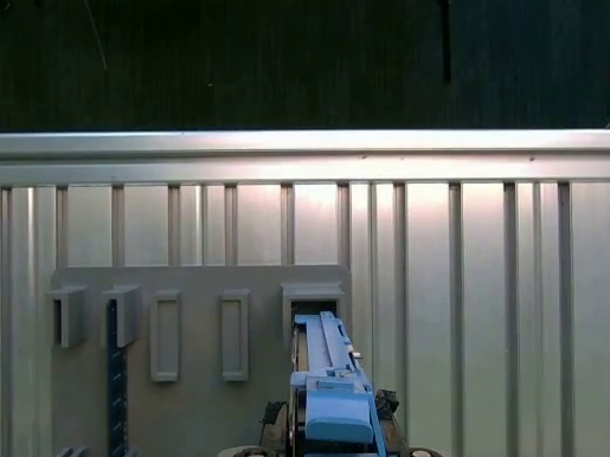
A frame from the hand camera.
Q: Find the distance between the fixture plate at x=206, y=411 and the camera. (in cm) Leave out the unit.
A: 32
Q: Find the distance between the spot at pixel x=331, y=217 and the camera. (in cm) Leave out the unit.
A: 33
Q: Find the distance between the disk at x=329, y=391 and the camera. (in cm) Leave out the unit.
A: 14
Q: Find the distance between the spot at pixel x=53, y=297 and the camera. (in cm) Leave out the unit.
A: 30
